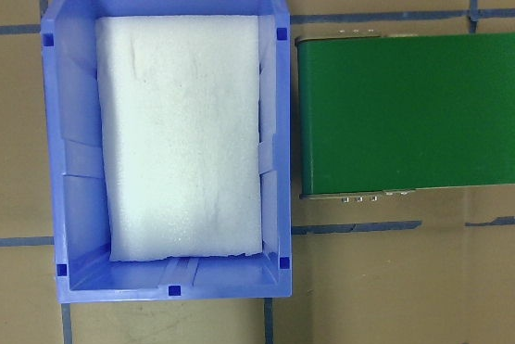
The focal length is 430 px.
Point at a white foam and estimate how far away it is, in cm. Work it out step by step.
Location: (178, 76)
Edge pixels: (103, 139), (258, 135)
Size in pixels = sqrt((258 - 103)^2 + (139 - 135)^2) = 155 px
Physical size ≈ 16.6 cm
Distance from the camera = focal length * physical size / size in pixels = 430 * 16.6 / 155 = 46.1 cm
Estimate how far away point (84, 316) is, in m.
0.513
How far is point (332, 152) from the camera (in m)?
0.427
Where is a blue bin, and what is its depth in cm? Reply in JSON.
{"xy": [87, 277], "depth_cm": 40.4}
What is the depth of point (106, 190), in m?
0.471
